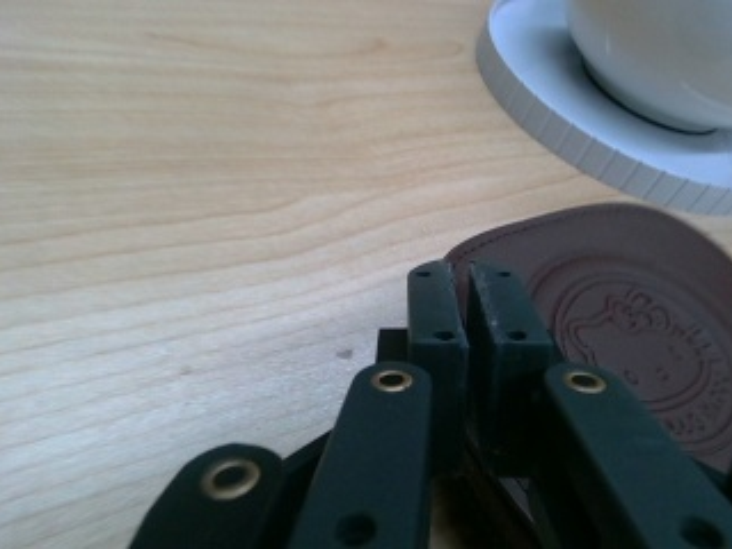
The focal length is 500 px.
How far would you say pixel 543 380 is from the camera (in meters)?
0.07

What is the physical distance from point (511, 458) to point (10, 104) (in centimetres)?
17.7

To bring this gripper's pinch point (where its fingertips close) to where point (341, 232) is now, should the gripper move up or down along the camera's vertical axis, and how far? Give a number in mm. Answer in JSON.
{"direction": "up", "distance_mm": 21}

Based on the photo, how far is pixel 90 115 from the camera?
16.6cm

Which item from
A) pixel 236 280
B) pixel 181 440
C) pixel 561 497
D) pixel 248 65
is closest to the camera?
pixel 561 497

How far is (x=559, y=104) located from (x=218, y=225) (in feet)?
0.48

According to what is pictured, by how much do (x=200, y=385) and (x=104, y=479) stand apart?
0.085ft

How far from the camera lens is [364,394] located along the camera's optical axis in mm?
69

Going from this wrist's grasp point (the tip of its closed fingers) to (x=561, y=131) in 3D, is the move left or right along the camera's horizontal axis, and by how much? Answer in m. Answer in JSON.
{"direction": "right", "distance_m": 0.061}

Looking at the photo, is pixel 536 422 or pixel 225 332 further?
pixel 225 332

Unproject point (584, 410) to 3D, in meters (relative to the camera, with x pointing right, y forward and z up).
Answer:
(0.029, 0.063, -0.018)

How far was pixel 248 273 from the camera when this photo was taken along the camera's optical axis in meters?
0.14

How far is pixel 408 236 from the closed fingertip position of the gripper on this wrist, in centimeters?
5.2

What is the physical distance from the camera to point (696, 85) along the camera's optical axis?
175 millimetres

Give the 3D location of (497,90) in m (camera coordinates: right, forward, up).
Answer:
(0.059, 0.218, 0.083)

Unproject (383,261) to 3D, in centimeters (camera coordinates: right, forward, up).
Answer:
(0.6, 15.2, 0.4)

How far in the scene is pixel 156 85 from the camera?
18.1 centimetres

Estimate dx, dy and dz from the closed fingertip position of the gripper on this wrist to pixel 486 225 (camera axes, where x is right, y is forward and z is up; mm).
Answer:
(22, 57, 25)

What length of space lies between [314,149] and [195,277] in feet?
0.21

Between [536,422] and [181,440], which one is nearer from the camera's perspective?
[536,422]

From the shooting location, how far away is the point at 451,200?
0.17 m

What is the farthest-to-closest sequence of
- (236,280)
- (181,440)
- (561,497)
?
(236,280) > (181,440) > (561,497)

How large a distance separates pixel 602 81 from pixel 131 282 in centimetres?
20.3

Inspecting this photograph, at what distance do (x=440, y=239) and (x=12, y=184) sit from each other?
0.12 m

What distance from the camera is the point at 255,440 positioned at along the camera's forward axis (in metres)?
0.11

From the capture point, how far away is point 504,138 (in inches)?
8.01

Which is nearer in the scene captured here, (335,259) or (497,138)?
(335,259)
